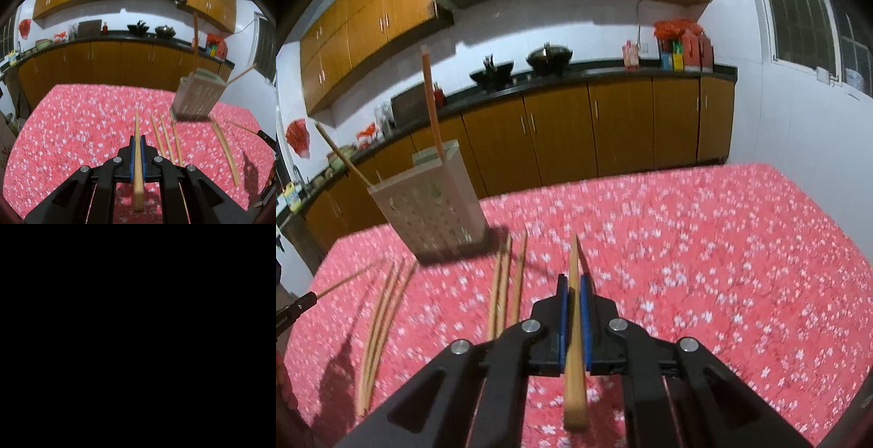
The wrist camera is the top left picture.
Please report the distance between the lens and the perforated utensil holder @ (198, 96). Use inches. No need to be exact. Reply in plain English. -> Depth: 9 inches.
The red floral tablecloth @ (77, 129) — depth (inches)? No need to be exact. Reply in plain English. -> It's roughly 9 inches from the lens.
Is the distance from the camera to the surface at (161, 170) greater than the distance to the surface at (66, 88)? -> No
What's the depth to the surface at (196, 142) (inches)? No need to be exact. Reply in plain English. -> Estimated at 9 inches.
Does the gap between the lens and the surface at (55, 107) exceed 5.6 inches? -> Yes
Which sits in front relative to the camera, the surface at (139, 31) or the surface at (218, 133)? Reply in plain English. -> The surface at (218, 133) is closer.
